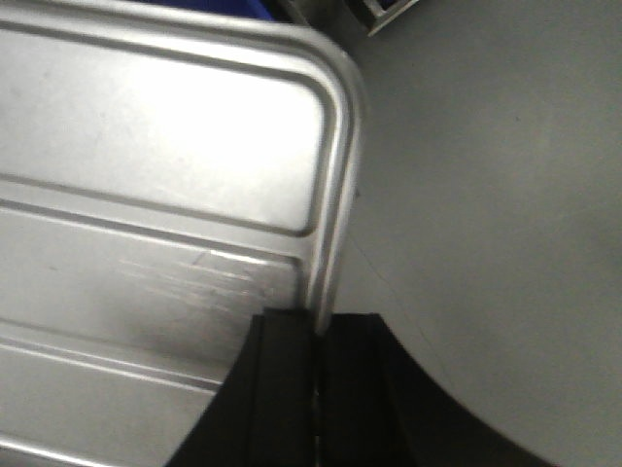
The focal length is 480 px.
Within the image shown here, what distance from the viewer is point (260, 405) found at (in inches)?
3.11

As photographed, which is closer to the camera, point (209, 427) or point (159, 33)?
point (209, 427)

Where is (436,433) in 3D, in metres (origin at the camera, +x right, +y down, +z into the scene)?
(0.018, 0.032, 0.070)

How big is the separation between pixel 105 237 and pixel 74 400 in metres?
0.05

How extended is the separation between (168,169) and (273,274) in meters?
0.04

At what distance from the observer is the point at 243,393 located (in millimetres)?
82

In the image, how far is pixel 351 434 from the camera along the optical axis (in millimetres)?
77

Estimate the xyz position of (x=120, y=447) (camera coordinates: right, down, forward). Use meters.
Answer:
(-0.054, 0.066, 0.139)

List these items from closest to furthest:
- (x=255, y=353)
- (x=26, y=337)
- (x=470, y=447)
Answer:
(x=470, y=447)
(x=255, y=353)
(x=26, y=337)

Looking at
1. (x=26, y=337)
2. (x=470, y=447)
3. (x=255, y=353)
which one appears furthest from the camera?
(x=26, y=337)

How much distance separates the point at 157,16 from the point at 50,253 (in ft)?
0.19

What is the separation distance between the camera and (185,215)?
0.12 meters

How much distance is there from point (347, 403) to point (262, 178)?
0.05m

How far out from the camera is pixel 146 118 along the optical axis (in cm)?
11.2

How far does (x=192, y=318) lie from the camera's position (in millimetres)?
111

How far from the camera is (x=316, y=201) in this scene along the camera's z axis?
11.3 cm

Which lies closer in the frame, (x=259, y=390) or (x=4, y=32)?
(x=259, y=390)

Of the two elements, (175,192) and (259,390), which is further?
(175,192)

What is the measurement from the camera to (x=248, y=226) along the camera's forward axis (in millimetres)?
116

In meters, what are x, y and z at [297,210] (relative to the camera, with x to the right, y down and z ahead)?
(-0.003, -0.002, 0.114)

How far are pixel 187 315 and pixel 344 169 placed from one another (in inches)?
1.95

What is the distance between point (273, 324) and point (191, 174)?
0.04 metres

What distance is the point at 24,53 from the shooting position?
0.364ft
